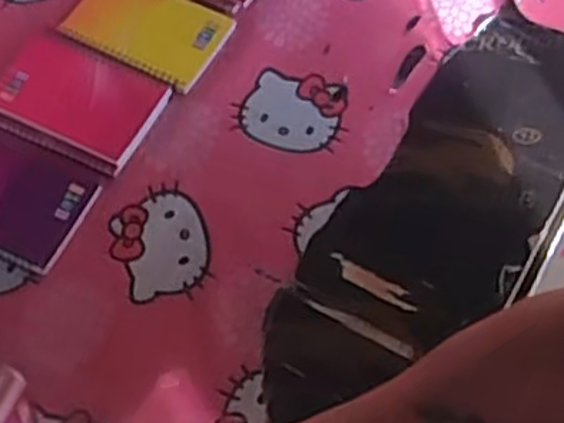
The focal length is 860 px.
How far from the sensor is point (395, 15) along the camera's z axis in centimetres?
74.2

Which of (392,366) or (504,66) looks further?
(504,66)

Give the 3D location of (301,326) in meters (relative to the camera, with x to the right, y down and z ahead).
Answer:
(0.013, 0.081, 0.610)

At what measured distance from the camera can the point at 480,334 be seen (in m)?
0.479

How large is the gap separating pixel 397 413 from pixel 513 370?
0.068m

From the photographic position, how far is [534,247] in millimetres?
647

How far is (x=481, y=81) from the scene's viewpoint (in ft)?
2.311

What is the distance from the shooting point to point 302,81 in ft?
2.322

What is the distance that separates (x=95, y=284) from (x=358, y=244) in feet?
0.645

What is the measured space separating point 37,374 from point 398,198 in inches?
11.52

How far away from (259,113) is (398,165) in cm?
12.0

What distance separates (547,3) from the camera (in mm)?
741

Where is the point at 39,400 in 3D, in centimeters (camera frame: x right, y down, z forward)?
(-16.9, 13.1, 59.5)

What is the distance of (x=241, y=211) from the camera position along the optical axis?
65.6cm

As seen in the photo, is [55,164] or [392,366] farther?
[55,164]

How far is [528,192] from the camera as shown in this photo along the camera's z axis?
2.155ft

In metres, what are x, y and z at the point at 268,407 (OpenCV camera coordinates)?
(-0.010, 0.133, 0.589)

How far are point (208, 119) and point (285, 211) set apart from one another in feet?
0.339

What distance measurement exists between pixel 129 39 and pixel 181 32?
44 mm

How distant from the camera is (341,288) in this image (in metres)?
0.626
